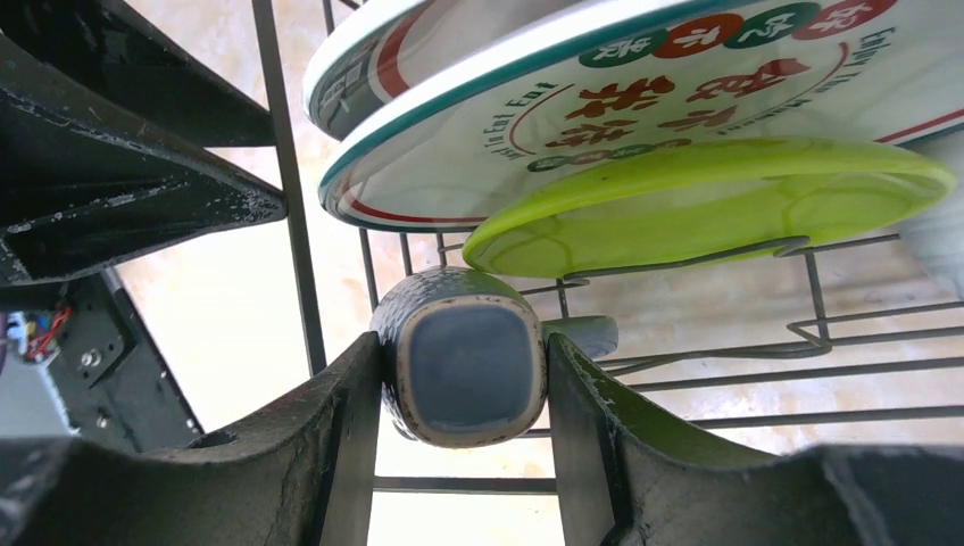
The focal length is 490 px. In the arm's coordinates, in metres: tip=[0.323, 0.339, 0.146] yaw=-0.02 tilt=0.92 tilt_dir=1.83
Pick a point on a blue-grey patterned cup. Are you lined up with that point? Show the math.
Blue-grey patterned cup: at (456, 324)
Going straight down, the gripper lands at: (469, 344)
Offset right in the image ≈ 0.001 m
Offset up in the image ≈ 0.007 m
Image right, in the arm's axes = (cos(yaw), sin(yaw)) = (cos(-0.02), sin(-0.02)) = (1.000, -0.020)
Image up, in the arm's axes = (-sin(yaw), cos(yaw)) = (0.020, 1.000)
Move = offset right · image right + offset up · image up = 0.001 · (1.000, -0.020) + 0.007 · (0.020, 1.000) = (0.001, 0.007) m
New position = tip + move = (0.323, 0.339) + (0.001, 0.007) = (0.324, 0.346) m
Distance to move = √(0.001² + 0.007²) = 0.007 m
Lined up (within 0.02 m)? 0.007 < 0.02, so yes
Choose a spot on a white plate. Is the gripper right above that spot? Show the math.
White plate: at (852, 74)
Going straight down, the gripper lands at: (469, 344)
Offset right in the image ≈ 0.105 m
Offset up in the image ≈ 0.078 m
Image right, in the arm's axes = (cos(yaw), sin(yaw)) = (cos(-0.02), sin(-0.02)) = (1.000, -0.020)
Image up, in the arm's axes = (-sin(yaw), cos(yaw)) = (0.020, 1.000)
Move = offset right · image right + offset up · image up = 0.105 · (1.000, -0.020) + 0.078 · (0.020, 1.000) = (0.107, 0.076) m
New position = tip + move = (0.323, 0.339) + (0.107, 0.076) = (0.430, 0.415) m
Distance to move = √(0.107² + 0.076²) = 0.131 m
Lined up (within 0.02 m)? 0.131 ≥ 0.02, so no
